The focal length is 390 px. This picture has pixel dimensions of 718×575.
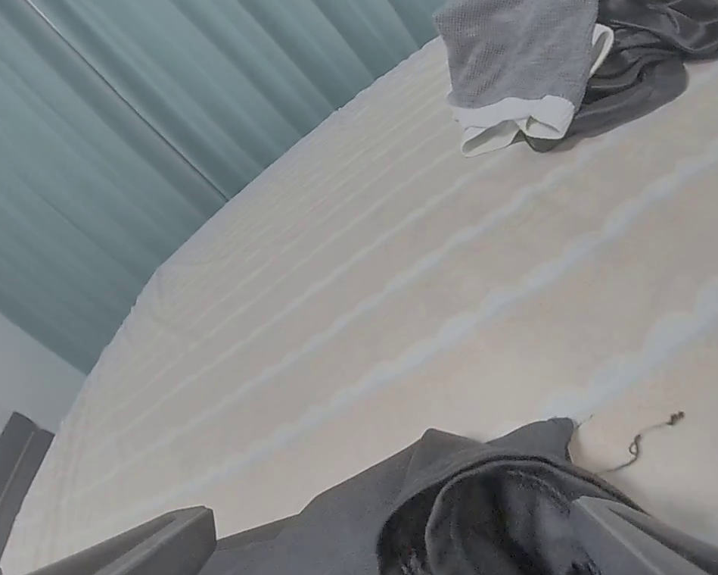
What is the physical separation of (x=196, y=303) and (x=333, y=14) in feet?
3.938

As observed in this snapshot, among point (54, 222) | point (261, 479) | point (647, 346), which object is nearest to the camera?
point (647, 346)

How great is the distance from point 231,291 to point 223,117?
1.191 meters

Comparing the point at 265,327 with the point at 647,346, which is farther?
the point at 265,327

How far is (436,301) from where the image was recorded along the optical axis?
25.0cm

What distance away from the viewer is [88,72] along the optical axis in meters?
1.308

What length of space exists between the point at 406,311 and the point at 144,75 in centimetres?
163.9

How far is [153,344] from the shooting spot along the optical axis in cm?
69.8

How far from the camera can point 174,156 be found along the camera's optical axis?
1.553 m

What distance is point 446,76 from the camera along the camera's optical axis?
633 millimetres

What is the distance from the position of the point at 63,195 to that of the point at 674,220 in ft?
7.066

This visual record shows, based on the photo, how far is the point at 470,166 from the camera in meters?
0.348

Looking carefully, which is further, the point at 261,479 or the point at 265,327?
the point at 265,327

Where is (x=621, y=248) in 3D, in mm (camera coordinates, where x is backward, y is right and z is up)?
(-179, 136, 22)

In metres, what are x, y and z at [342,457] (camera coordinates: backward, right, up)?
(-0.211, -0.010, -0.096)

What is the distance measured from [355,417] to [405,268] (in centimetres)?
12.5

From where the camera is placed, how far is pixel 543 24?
0.282 metres

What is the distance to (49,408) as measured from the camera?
1920 mm

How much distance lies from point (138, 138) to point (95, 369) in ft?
3.216

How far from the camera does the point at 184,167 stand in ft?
5.205

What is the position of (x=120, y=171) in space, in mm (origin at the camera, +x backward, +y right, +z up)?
(-1567, -1054, 520)

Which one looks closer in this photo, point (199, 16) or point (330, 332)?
point (330, 332)

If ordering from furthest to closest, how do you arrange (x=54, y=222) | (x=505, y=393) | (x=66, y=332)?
(x=66, y=332) → (x=54, y=222) → (x=505, y=393)
